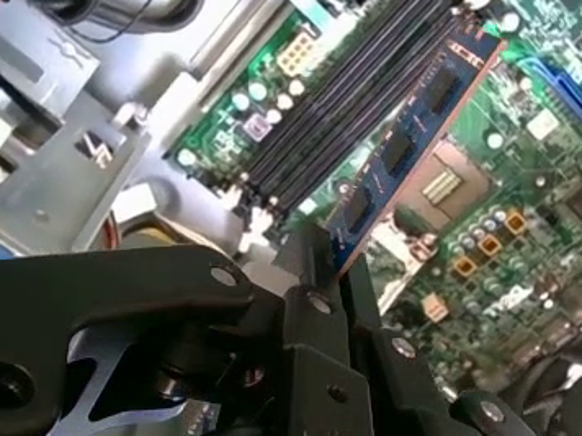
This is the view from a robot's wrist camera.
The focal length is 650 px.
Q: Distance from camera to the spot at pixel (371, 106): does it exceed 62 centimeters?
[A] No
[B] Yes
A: A
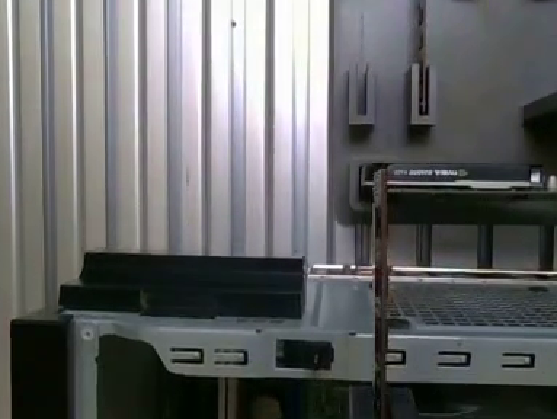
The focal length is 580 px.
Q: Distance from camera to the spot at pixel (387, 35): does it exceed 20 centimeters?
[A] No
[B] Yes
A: B
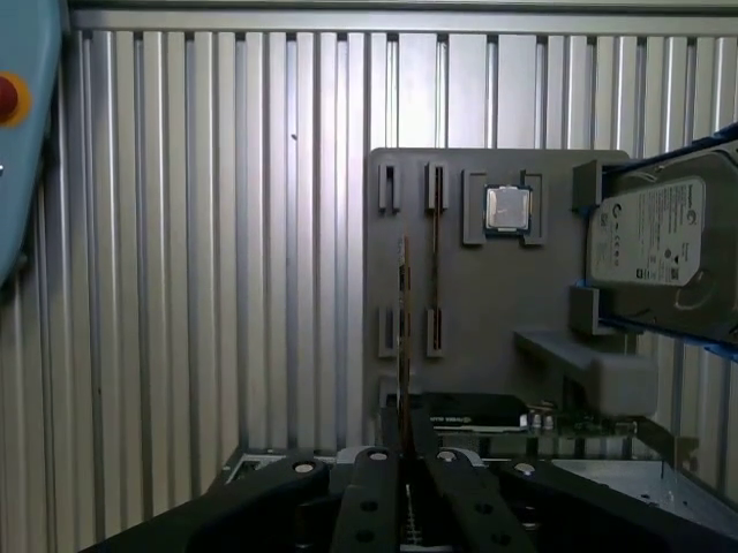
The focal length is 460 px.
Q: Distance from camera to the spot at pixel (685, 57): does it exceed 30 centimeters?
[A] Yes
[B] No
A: A
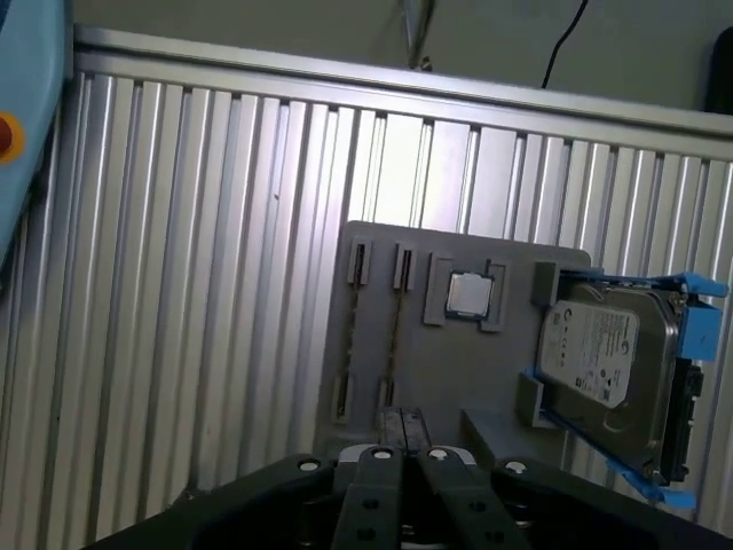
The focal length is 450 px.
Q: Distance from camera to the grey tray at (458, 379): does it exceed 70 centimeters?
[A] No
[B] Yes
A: A
